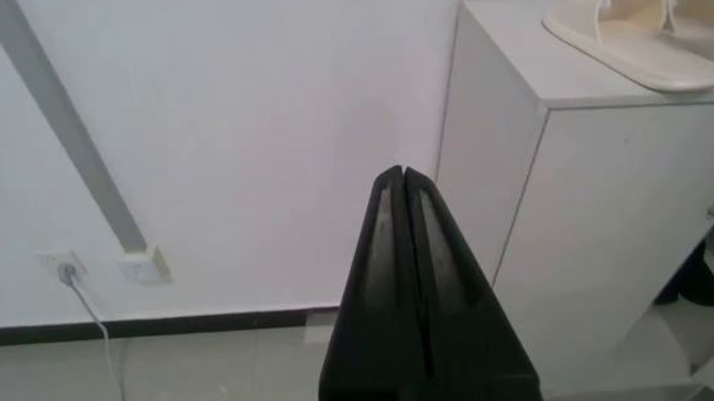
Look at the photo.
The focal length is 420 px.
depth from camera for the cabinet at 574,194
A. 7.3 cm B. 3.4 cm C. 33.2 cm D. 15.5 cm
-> C. 33.2 cm
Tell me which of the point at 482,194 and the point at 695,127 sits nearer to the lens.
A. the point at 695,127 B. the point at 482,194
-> A. the point at 695,127
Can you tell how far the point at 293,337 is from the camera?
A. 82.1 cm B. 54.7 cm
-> A. 82.1 cm
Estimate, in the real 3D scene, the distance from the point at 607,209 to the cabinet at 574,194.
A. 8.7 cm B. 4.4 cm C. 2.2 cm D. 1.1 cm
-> B. 4.4 cm
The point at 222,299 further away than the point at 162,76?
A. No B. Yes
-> B. Yes
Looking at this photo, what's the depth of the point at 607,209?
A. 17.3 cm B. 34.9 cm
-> B. 34.9 cm
